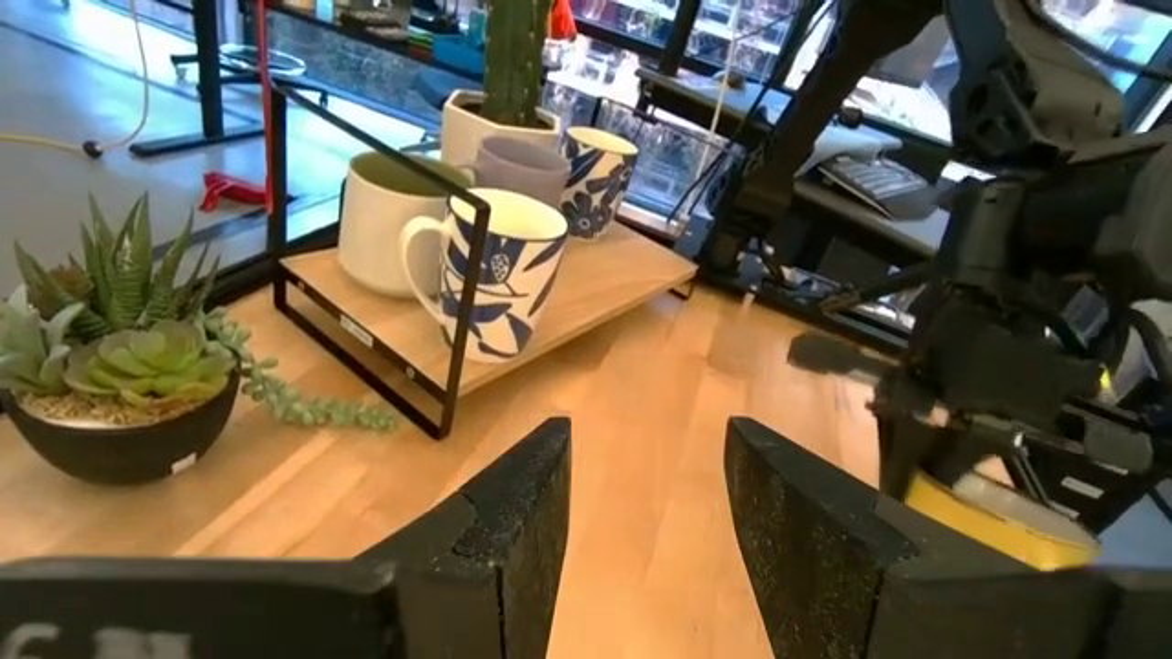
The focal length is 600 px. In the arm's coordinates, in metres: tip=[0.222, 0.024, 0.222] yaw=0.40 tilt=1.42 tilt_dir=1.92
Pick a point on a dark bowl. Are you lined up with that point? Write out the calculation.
Dark bowl: pixel (125, 445)
Going straight down, the gripper lands: below the picture
Gap right in the picture ≈ -0.195 m
Gap up in the picture ≈ 0.141 m
Picture right, in the arm's axes = (cos(yaw), sin(yaw)) = (cos(0.40), sin(0.40)) = (0.921, 0.389)
Picture up, in the arm's axes = (-sin(yaw), cos(yaw)) = (-0.389, 0.921)
Move = gap right × picture right + gap up × picture up = -0.195 × (0.921, 0.389) + 0.141 × (-0.389, 0.921) = (-0.234, 0.054) m
Goal = tip + move = (0.222, 0.024) + (-0.234, 0.054) = (-0.012, 0.078) m
Distance to move = √((-0.234)² + 0.054²) = 0.240 m
Lined up (within 0.02 m)? 0.240 ≥ 0.02, so no
